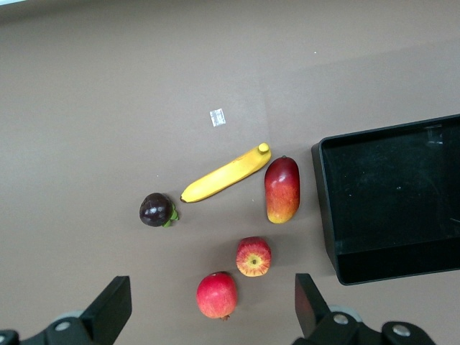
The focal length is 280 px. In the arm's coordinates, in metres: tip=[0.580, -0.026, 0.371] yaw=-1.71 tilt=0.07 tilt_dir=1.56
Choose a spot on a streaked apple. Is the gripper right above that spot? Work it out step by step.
Streaked apple: at (253, 251)
Going straight down, the gripper lands at: (240, 188)
Error right in the image ≈ 0.023 m
Error up in the image ≈ -0.102 m
Image right, in the arm's axes = (cos(yaw), sin(yaw)) = (cos(-1.71), sin(-1.71)) = (-0.139, -0.990)
Image up, in the arm's axes = (-sin(yaw), cos(yaw)) = (0.990, -0.139)
Move = error right × image right + error up × image up = 0.023 × (-0.139, -0.990) + (-0.102) × (0.990, -0.139) = (-0.104, -0.009) m
Goal = tip + move = (0.580, -0.026) + (-0.104, -0.009) = (0.476, -0.035) m
Distance to move = √((-0.104)² + (-0.009)²) = 0.104 m
Lined up (within 0.02 m)? 0.104 ≥ 0.02, so no
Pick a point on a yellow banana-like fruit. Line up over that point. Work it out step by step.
Yellow banana-like fruit: at (249, 162)
Going straight down, the gripper lands at: (240, 188)
Error right in the image ≈ 0.019 m
Error up in the image ≈ 0.054 m
Image right, in the arm's axes = (cos(yaw), sin(yaw)) = (cos(-1.71), sin(-1.71)) = (-0.139, -0.990)
Image up, in the arm's axes = (-sin(yaw), cos(yaw)) = (0.990, -0.139)
Move = error right × image right + error up × image up = 0.019 × (-0.139, -0.990) + 0.054 × (0.990, -0.139) = (0.051, -0.026) m
Goal = tip + move = (0.580, -0.026) + (0.051, -0.026) = (0.631, -0.052) m
Distance to move = √(0.051² + (-0.026)²) = 0.057 m
Lined up to begin with (within 0.02 m)? 0.057 ≥ 0.02, so no
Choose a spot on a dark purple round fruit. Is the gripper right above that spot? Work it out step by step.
Dark purple round fruit: at (155, 212)
Going straight down, the gripper lands at: (240, 188)
Error right in the image ≈ -0.151 m
Error up in the image ≈ -0.033 m
Image right, in the arm's axes = (cos(yaw), sin(yaw)) = (cos(-1.71), sin(-1.71)) = (-0.139, -0.990)
Image up, in the arm's axes = (-sin(yaw), cos(yaw)) = (0.990, -0.139)
Move = error right × image right + error up × image up = -0.151 × (-0.139, -0.990) + (-0.033) × (0.990, -0.139) = (-0.012, 0.154) m
Goal = tip + move = (0.580, -0.026) + (-0.012, 0.154) = (0.568, 0.128) m
Distance to move = √((-0.012)² + 0.154²) = 0.154 m
Lined up (within 0.02 m)? 0.154 ≥ 0.02, so no
